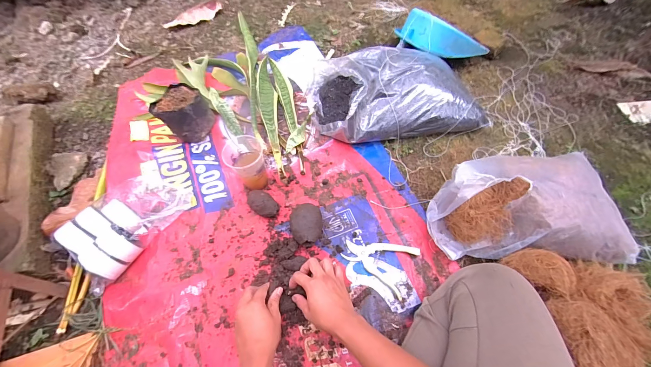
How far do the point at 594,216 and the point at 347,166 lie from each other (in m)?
0.493

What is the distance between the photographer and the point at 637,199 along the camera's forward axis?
2.166 feet

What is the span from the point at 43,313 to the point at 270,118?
683mm

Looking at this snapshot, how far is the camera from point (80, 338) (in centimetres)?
54.3

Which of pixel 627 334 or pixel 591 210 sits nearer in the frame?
pixel 627 334

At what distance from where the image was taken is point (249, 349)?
43.9 centimetres

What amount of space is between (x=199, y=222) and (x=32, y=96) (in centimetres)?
89.1

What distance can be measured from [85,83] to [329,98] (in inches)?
39.40

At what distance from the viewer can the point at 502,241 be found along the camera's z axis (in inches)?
21.28

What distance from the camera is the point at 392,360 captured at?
0.376 meters

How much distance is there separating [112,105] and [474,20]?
1439mm

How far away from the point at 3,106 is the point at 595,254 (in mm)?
1837

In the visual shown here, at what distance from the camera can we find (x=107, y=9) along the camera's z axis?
142.5 centimetres

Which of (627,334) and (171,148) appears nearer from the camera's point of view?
(627,334)

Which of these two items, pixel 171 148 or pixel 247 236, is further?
pixel 171 148

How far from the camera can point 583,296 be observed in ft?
1.500

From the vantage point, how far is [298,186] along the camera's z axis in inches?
27.54

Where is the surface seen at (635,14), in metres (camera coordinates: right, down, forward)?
(1.268, -0.690, 1.123)

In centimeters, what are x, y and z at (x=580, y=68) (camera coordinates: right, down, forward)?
(86.5, -38.9, 93.2)

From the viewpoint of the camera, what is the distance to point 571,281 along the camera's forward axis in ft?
1.492

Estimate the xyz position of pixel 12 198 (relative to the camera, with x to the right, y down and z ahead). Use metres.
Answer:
(-0.798, 0.039, 0.702)

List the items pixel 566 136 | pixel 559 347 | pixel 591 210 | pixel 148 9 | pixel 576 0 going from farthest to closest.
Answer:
pixel 148 9 → pixel 576 0 → pixel 566 136 → pixel 591 210 → pixel 559 347

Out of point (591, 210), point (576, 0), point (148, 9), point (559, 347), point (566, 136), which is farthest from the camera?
point (148, 9)
